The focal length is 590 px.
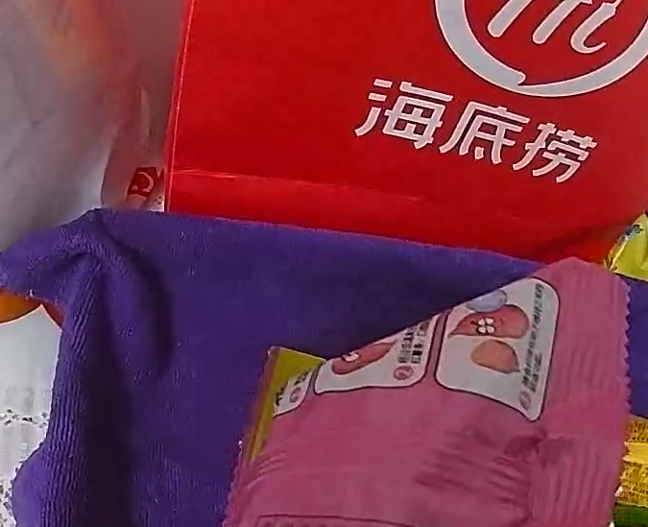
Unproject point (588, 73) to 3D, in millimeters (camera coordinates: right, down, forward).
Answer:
(93, -75, 195)

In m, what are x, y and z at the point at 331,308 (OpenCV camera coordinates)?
(0.003, 0.019, 0.244)

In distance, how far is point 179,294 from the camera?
225mm

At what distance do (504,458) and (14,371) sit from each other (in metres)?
0.184

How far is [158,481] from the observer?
0.184m

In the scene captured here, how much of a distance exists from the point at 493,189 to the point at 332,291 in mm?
80

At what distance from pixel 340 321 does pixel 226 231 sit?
0.060 meters

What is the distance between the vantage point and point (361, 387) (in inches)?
4.44

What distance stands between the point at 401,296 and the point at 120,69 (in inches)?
5.98

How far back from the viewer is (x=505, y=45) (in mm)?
187

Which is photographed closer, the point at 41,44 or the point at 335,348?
the point at 41,44

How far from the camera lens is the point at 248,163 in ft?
0.734

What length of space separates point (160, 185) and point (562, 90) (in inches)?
7.00

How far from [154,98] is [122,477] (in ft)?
0.619

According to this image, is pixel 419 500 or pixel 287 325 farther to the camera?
pixel 287 325

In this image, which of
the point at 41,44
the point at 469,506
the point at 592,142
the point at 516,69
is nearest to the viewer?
the point at 469,506

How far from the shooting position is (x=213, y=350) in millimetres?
223

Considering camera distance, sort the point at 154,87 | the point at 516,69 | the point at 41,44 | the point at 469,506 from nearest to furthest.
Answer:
the point at 469,506
the point at 41,44
the point at 516,69
the point at 154,87

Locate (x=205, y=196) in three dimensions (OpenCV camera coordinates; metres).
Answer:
(-0.046, -0.028, 0.231)

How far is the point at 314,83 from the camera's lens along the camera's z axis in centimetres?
19.8

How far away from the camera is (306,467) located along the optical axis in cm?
9.9

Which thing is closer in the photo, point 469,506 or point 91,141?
point 469,506

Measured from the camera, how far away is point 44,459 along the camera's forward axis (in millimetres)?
154
